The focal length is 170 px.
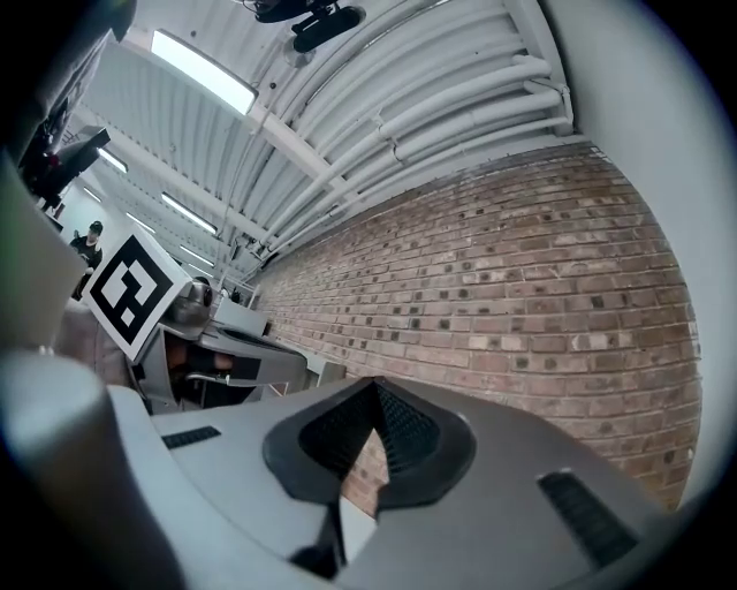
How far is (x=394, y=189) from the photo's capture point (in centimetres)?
120.9

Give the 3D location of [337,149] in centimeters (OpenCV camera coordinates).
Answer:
(-30.5, -122.4, 120.6)

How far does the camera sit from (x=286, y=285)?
6.099 ft

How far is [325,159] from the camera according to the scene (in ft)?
4.301

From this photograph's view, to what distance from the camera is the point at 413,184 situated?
3.695 ft

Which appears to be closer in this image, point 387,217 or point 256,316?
point 387,217

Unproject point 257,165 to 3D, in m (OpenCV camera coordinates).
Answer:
(-1.269, -1.404, 1.429)

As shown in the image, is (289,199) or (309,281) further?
(289,199)

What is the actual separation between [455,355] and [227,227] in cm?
386.5

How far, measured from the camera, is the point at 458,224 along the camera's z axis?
2.423 feet

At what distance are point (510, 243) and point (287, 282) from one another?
199.6 centimetres

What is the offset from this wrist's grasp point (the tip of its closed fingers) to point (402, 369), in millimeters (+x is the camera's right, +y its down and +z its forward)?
(112, 225, 510)

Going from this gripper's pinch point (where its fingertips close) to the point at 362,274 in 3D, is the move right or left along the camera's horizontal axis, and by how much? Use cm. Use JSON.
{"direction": "left", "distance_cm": 6.4}

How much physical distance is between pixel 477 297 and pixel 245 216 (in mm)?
3168

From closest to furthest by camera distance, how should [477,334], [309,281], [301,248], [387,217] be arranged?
[477,334], [387,217], [309,281], [301,248]

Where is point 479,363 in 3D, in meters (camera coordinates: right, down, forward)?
(0.321, 0.211, 0.465)

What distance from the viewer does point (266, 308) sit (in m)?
2.010

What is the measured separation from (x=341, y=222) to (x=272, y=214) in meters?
1.307

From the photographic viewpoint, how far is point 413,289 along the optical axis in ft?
2.442

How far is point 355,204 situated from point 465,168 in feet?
2.897

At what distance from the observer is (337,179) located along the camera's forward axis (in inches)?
51.66

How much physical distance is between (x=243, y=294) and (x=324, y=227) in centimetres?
184.6

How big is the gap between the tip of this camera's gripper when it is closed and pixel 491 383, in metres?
0.509

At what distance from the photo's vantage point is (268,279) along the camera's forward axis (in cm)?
258.3

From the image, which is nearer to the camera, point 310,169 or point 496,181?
point 496,181

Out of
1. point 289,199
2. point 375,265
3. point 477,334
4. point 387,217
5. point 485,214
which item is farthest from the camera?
point 289,199

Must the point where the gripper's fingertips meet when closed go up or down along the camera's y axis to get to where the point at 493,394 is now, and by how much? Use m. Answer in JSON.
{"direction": "down", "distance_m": 0.232}
